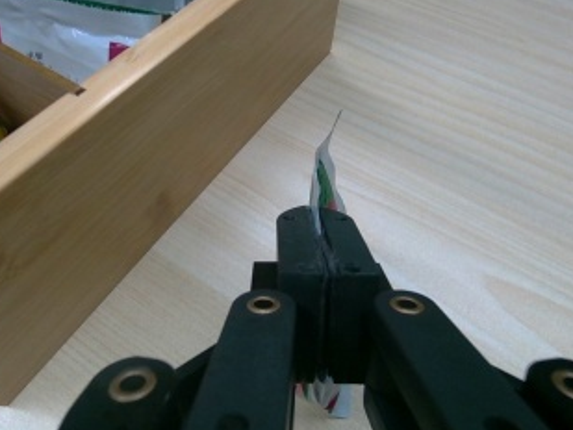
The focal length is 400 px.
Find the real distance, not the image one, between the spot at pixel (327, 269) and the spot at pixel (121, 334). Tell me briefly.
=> Roughly 10.0 cm in a straight line.
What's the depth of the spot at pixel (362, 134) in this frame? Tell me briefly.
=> Roughly 20.6 cm from the viewpoint.
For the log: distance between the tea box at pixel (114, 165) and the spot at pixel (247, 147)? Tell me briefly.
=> Straight line: 8.5 cm.
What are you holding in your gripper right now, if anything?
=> I'm holding a thin, mostly white packet with some green and red on it.
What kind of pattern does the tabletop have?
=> The tabletop has a pale wood-grain pattern of fine streaks.
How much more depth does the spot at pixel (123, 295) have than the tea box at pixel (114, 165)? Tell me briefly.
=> It's 3.3 cm deeper.
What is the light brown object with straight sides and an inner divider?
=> A wooden box
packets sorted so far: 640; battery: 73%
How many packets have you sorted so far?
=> I've sorted 640 packets so far.
